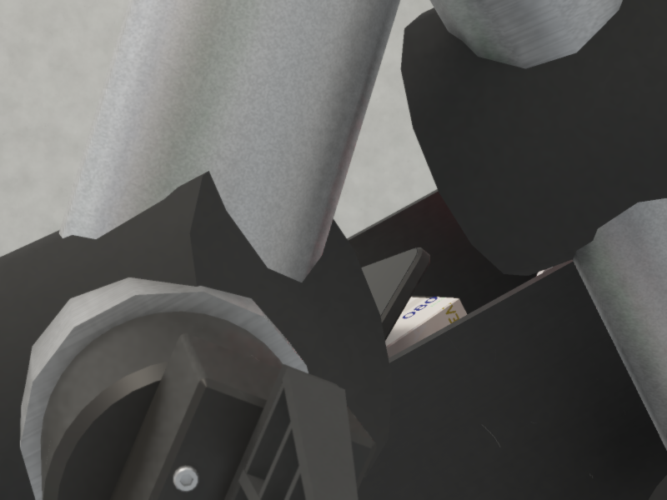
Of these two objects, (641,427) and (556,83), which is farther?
(641,427)

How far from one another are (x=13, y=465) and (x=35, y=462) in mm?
41

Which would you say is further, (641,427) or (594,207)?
(641,427)

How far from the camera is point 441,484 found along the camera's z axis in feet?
2.047

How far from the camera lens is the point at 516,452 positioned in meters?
0.627

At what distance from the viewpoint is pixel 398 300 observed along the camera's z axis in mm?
692

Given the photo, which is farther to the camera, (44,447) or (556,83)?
(556,83)

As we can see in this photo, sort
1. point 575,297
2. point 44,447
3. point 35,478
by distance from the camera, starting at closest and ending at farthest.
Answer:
point 44,447, point 35,478, point 575,297

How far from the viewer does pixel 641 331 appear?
1.661 feet

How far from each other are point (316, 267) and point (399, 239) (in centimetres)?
41.9

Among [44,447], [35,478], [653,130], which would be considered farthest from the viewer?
[653,130]

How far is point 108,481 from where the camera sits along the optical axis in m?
0.329

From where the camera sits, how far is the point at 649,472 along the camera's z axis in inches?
25.08

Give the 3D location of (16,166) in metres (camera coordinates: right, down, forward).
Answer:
(-0.770, -0.203, 3.594)

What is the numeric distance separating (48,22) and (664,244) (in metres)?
3.164

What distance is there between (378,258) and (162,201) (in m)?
0.457

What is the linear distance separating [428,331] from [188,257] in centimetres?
39.6

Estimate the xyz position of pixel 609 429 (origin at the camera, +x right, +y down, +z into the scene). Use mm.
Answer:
(117, 77, 631)

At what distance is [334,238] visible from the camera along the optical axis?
0.467 meters

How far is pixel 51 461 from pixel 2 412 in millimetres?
95

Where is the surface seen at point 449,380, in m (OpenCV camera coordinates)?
(0.048, 0.054, 0.617)

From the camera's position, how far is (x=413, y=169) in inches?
140.48

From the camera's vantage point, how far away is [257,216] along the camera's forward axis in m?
0.420
